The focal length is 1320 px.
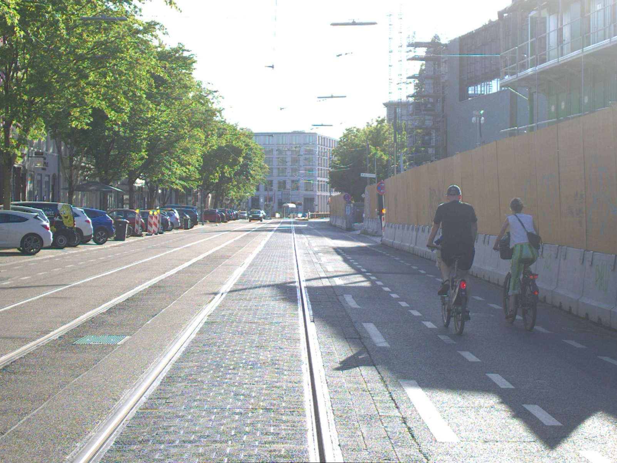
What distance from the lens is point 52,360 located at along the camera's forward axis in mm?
12988

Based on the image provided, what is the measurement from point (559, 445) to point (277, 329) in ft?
26.0

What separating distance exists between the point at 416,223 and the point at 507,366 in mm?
38829

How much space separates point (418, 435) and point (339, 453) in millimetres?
1027

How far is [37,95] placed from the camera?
5055 centimetres

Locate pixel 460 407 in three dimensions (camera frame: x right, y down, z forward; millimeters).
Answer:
(1170, 1339, 10154)

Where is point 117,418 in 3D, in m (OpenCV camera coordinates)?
(-1.38, 1.33, 9.52)

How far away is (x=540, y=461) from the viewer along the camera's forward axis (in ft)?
26.8

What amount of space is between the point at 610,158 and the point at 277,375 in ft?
28.5

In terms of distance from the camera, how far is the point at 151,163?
74.5 metres

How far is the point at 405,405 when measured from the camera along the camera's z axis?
10363 mm

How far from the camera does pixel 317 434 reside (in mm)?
8939

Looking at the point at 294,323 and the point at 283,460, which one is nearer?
the point at 283,460

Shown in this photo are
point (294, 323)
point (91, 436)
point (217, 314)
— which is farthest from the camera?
point (217, 314)

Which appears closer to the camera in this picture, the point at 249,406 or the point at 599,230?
the point at 249,406

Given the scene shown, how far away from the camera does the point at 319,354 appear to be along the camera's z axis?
13723mm

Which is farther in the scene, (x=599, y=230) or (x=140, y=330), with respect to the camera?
(x=599, y=230)

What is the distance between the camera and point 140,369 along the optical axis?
40.1ft

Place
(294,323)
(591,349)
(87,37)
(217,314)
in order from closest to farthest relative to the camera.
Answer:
(591,349) → (294,323) → (217,314) → (87,37)

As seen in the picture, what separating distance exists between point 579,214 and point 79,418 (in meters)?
13.5

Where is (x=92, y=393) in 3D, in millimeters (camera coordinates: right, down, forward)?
(-1727, 1287, 10579)

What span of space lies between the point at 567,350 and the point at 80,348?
18.1 ft

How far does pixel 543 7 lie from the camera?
159ft
